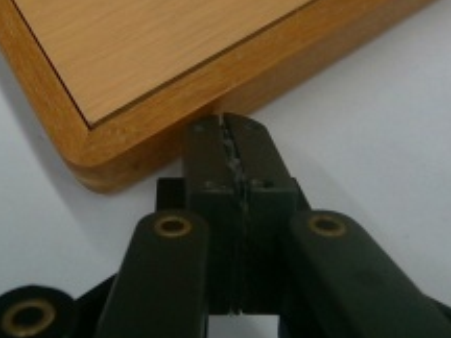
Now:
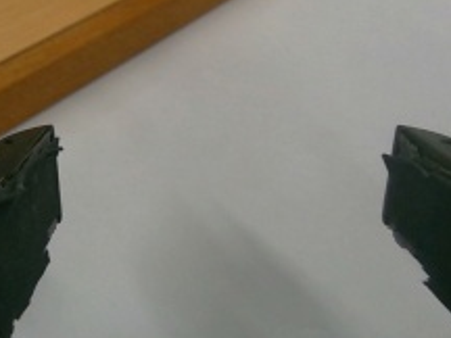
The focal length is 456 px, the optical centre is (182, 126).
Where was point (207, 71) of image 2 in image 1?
[432, 98]
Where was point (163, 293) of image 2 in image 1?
out of view
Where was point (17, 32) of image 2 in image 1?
[184, 37]
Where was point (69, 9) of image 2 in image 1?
[255, 4]
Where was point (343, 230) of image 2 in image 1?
out of view
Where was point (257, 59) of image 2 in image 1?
out of view
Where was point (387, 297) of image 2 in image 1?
out of view
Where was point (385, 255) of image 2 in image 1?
out of view
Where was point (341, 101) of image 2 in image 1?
out of view
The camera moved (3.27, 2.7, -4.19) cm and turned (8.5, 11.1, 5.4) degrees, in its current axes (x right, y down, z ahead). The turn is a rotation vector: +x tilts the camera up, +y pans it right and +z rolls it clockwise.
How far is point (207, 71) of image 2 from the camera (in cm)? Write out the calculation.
Same point in image 1: (432, 98)
Lens distortion: small
With the camera's turn undone = (432, 98) rotated by (-8.5, -11.1, -5.4) degrees = (326, 148)
Shift in x = 326 - 207 = 119 px
Pixels from centre = 326 - 182 = 144 px
Depth = (focal length * move right - pixels from centre * move ahead) / shift = (456 * 3.27 - 144 * (-4.19)) / 119 = (1491.12 - (-603.36)) / 119 = 2094.48 / 119 = 17.6 cm
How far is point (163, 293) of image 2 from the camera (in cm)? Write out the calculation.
Same point in image 1: out of view, so can't triangulate
Depth by eye ≈ 12.6 cm
